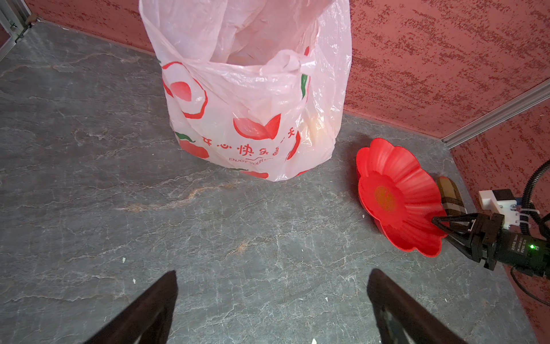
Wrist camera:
Q: How far apart sideways are the gripper tips and the plastic bag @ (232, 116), and in what direction? Answer in a sentence.
A: Lining my fingers up with the plastic bag takes a sideways move of 4.1cm left.
Q: tcp to the plastic bag along the approach axis, how far
Answer in a sentence.
A: In the gripper's forward direction, the gap from the tips to the plastic bag measures 13.6cm.
Q: How much up-down offset separates the plastic bag from the TCP's approach line in the tool frame? Answer in a sentence.
A: From the hand camera's perspective, the plastic bag is offset from the gripper centerline by 4.5cm up.
